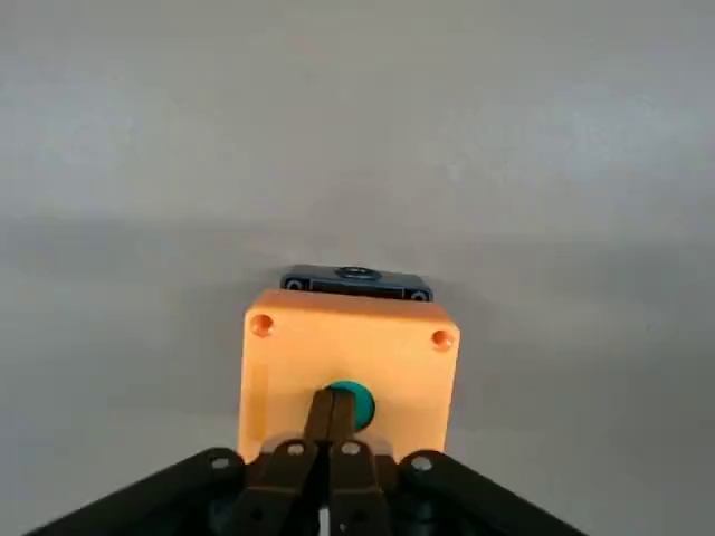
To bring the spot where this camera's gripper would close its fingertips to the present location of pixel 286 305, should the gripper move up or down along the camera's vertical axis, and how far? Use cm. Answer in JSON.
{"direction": "up", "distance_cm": 3.9}

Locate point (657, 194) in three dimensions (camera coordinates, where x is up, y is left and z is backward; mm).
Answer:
(41, -154, -221)

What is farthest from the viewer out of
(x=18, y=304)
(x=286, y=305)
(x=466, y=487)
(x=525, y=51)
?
(x=18, y=304)

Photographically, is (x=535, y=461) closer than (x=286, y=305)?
No

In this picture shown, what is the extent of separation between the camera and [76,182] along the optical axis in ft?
0.721

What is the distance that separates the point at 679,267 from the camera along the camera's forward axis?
0.228 metres

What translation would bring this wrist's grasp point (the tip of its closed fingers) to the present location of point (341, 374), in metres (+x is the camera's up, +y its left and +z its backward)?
(0.014, -0.002, -0.002)

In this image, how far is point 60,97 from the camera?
0.698 ft

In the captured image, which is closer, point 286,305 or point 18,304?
point 286,305

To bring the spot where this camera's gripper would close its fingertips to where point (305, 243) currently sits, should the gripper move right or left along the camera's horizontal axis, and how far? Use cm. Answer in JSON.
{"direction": "left", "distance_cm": 2.0}

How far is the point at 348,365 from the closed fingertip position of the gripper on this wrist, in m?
0.018

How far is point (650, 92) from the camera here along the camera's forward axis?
21.3 cm

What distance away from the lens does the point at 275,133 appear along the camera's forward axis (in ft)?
0.709

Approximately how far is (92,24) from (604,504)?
1.232ft

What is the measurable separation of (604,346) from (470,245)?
94 millimetres

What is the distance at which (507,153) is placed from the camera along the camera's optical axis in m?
0.218

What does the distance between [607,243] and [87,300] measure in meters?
0.277

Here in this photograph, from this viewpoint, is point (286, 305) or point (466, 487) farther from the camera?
point (286, 305)

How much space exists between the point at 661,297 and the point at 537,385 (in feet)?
0.265

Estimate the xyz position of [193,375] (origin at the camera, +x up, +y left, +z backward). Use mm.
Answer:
(-56, 91, -237)

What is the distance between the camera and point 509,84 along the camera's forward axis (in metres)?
0.212

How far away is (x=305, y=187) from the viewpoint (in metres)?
0.220

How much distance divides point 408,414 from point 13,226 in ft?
0.726

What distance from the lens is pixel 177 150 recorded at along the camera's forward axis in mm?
217

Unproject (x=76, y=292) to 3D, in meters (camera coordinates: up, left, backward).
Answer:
(-0.009, 0.151, -0.229)

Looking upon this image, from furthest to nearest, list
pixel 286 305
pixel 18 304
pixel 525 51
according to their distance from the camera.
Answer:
pixel 18 304, pixel 525 51, pixel 286 305

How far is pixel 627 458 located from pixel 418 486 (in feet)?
0.690
